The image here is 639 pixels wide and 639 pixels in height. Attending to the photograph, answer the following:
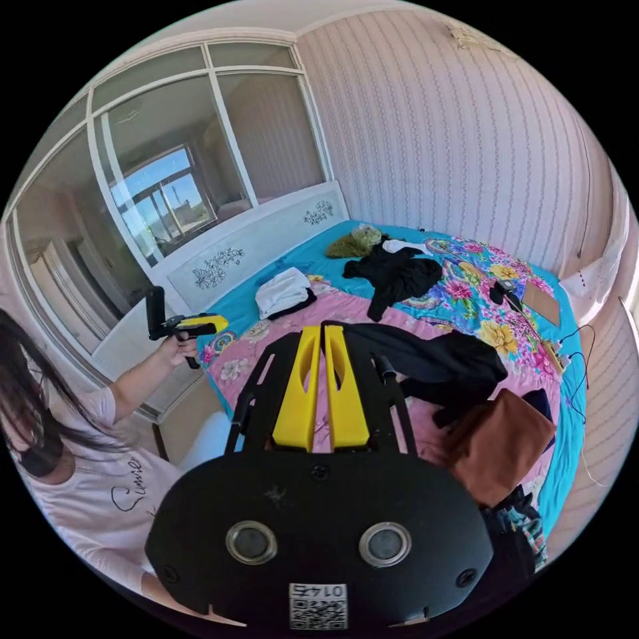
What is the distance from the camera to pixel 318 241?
57.69 inches

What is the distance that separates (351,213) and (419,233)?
719 mm

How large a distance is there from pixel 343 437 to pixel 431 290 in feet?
3.203

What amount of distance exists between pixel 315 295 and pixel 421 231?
3.665 feet

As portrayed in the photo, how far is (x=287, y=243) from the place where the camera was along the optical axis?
1.380 meters

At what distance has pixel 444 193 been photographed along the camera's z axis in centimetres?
101.4

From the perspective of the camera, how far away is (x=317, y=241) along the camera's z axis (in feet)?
4.788

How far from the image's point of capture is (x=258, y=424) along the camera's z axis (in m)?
0.063

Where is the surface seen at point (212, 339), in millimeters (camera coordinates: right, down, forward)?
(-605, 68, 943)

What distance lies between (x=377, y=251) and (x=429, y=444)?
3.552 ft

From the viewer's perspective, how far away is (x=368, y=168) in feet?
4.056

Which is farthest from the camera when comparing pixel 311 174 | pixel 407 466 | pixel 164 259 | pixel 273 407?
pixel 311 174

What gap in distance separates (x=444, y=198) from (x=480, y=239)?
1.371ft

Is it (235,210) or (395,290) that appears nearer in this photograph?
(395,290)

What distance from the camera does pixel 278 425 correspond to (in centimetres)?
6.3

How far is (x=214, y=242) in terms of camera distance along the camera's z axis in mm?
1028

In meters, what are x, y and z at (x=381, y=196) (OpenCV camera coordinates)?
(0.530, -1.146, 1.361)

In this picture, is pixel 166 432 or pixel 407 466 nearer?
pixel 407 466

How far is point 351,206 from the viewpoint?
63.15 inches

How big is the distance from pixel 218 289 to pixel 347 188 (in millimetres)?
1458

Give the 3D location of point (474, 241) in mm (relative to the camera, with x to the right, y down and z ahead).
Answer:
(1192, -669, 1080)

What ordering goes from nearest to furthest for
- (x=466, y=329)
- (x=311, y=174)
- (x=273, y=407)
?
(x=273, y=407) → (x=466, y=329) → (x=311, y=174)

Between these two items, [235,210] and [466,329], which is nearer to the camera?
[466,329]
